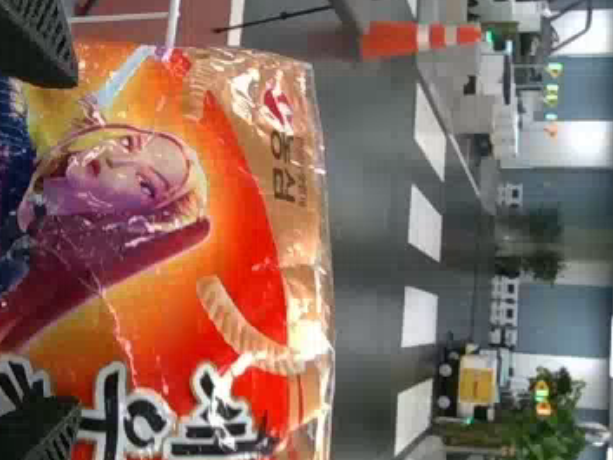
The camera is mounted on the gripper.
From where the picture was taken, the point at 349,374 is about 164.8 in away.
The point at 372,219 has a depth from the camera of 177.2 in.
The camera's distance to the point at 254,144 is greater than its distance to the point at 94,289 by 1.3 in.
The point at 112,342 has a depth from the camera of 7.7 in.
